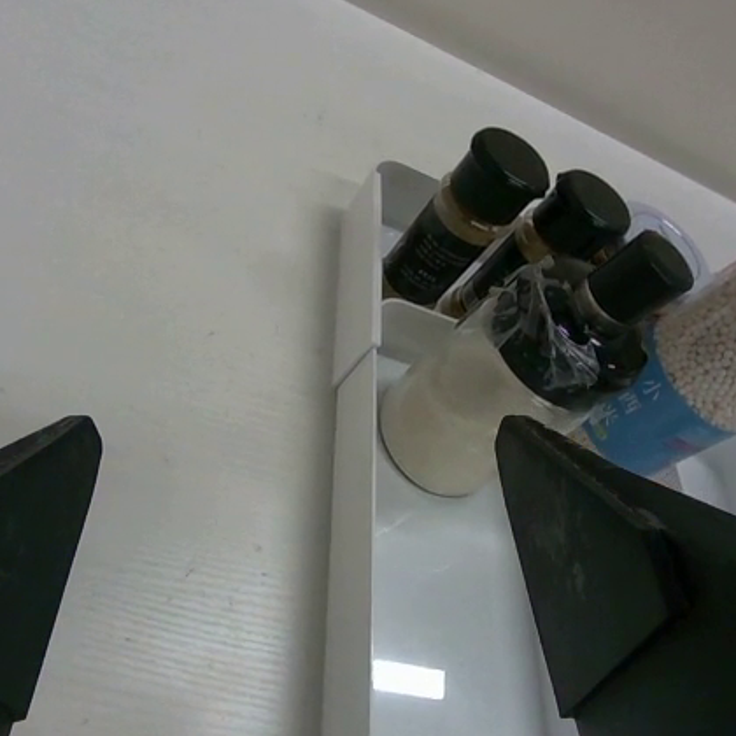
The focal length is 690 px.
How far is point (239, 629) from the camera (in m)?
0.249
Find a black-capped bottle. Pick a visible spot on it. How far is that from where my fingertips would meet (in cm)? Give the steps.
Where the fingertips would meet: at (295, 432), depth ≈ 14.9 cm
Black-capped bottle: at (498, 179), depth ≈ 29.5 cm
Forward = object depth - fingertip depth = 29.5 - 14.9 = 14.6 cm
Right of the fingertips ≈ 8.3 cm
Down from the fingertips ≈ -9.3 cm
Straight-line distance = √(forward² + right² + down²) = √(14.6² + 8.3² + (-9.3)²) = 19.2 cm
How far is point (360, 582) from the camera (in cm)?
24.7
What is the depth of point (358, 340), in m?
0.310
